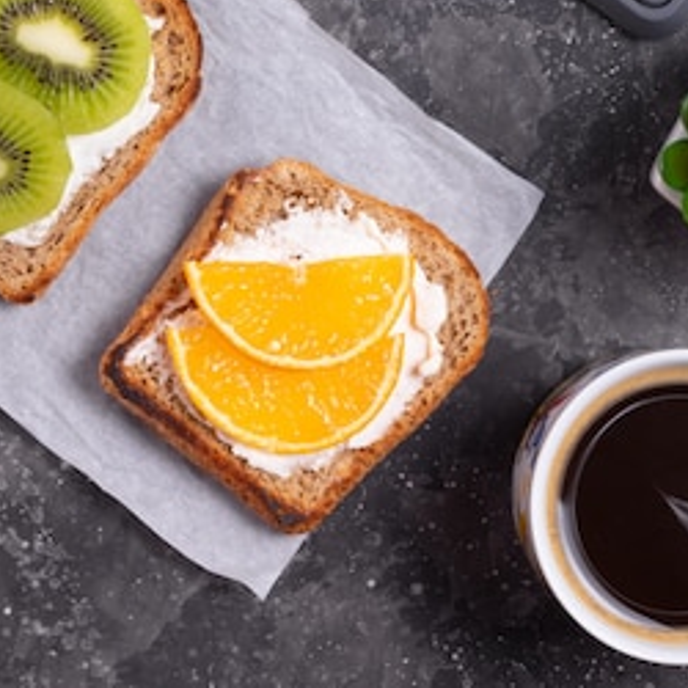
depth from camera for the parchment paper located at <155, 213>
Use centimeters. Approx. 73.2 centimeters.
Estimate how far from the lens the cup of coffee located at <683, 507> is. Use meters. Approx. 0.708 meters.
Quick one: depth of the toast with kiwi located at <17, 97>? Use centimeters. Approx. 70.2 centimeters.
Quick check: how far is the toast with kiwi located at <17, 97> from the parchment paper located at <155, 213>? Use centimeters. Approx. 5.8 centimeters.
